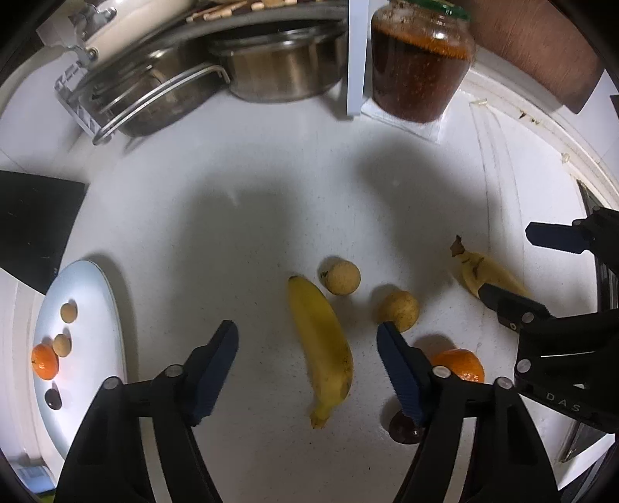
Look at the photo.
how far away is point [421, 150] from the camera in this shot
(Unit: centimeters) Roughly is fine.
Approx. 20 centimeters
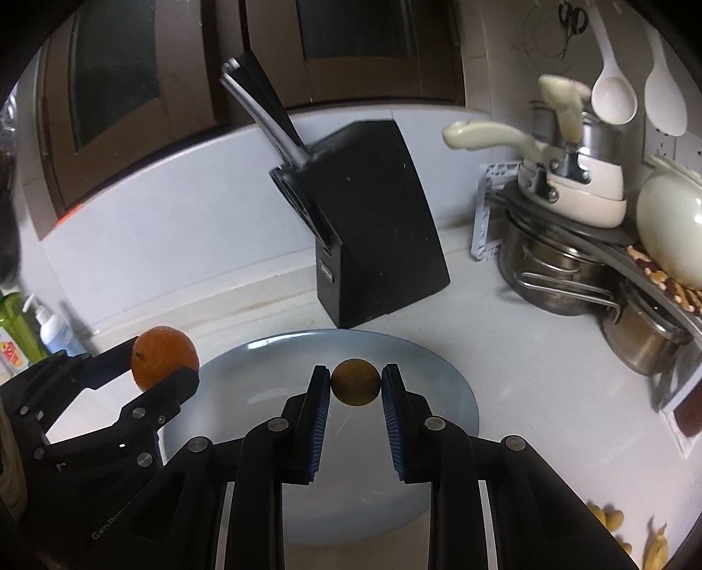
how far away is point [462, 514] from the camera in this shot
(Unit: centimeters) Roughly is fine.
Approx. 4 centimeters
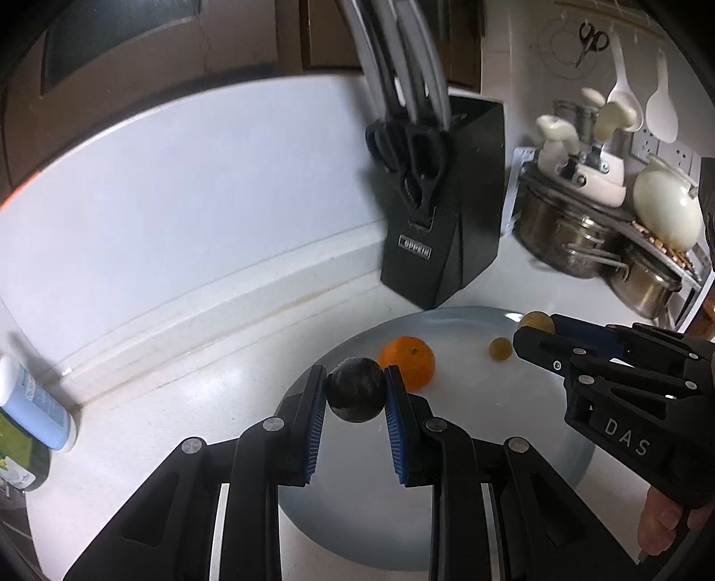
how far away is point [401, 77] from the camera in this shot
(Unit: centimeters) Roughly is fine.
Approx. 15 centimeters
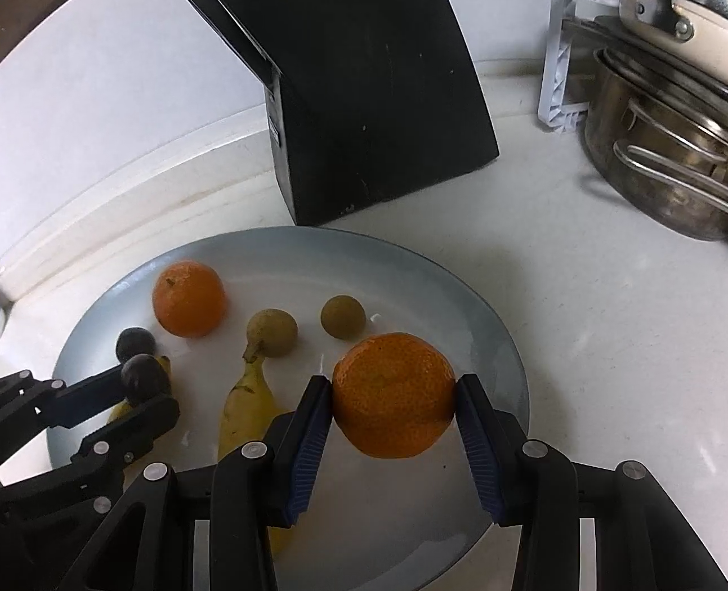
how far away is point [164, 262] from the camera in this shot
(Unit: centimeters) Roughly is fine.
Approx. 22 centimeters
